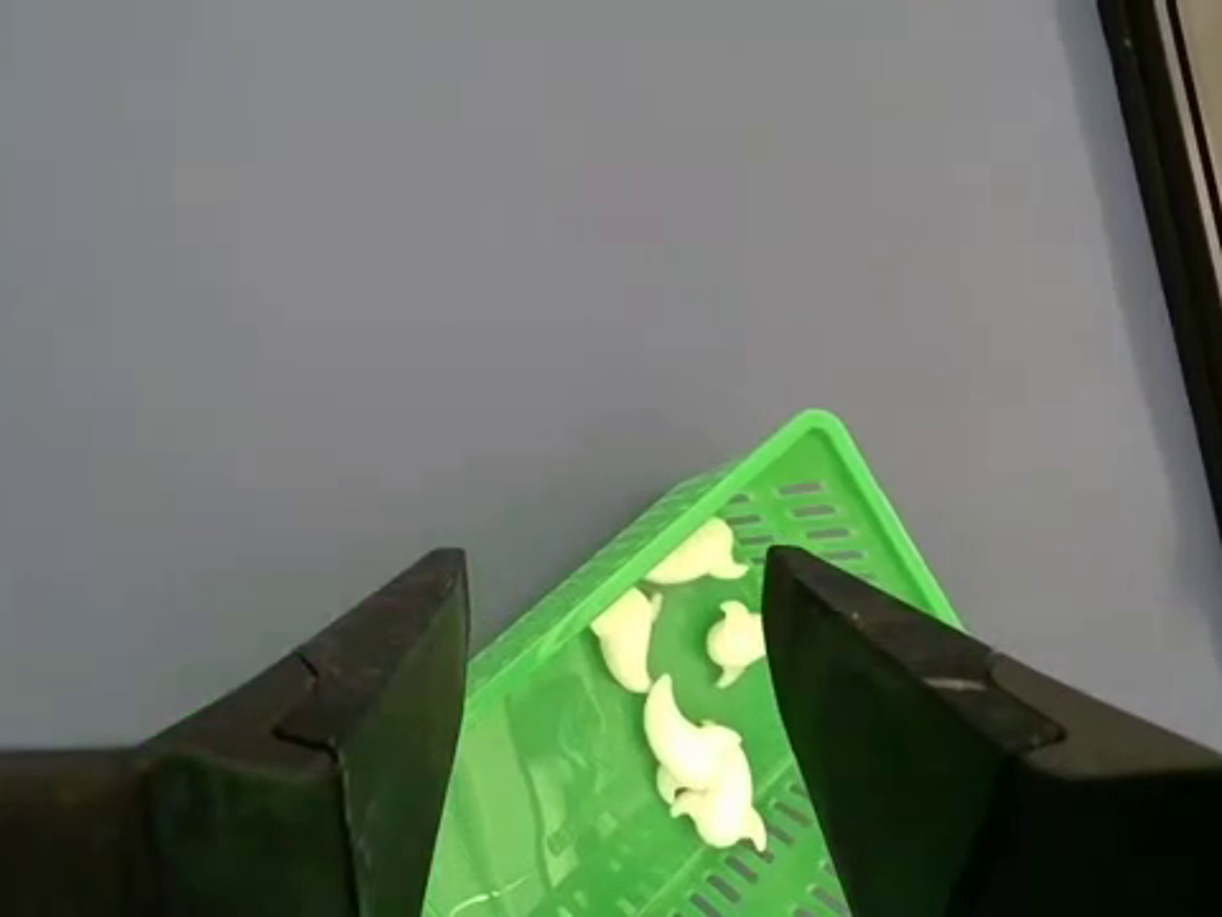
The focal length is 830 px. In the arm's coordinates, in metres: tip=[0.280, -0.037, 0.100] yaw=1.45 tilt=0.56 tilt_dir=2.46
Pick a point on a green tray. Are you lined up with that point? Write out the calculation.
Green tray: pixel (749, 689)
Going straight down, the gripper lands at: (437, 573)
Gap right in the picture ≈ 0.092 m
Gap up in the picture ≈ -0.033 m
Picture right, in the arm's axes = (cos(yaw), sin(yaw)) = (cos(1.45), sin(1.45)) = (0.121, 0.993)
Picture up, in the arm's axes = (-sin(yaw), cos(yaw)) = (-0.993, 0.121)
Move = gap right × picture right + gap up × picture up = 0.092 × (0.121, 0.993) + (-0.033) × (-0.993, 0.121) = (0.044, 0.087) m
Target = tip + move = (0.280, -0.037) + (0.044, 0.087) = (0.324, 0.050) m
Distance to move = √(0.044² + 0.087²) = 0.097 m
Lined up (within 0.02 m)? 0.097 ≥ 0.02, so no
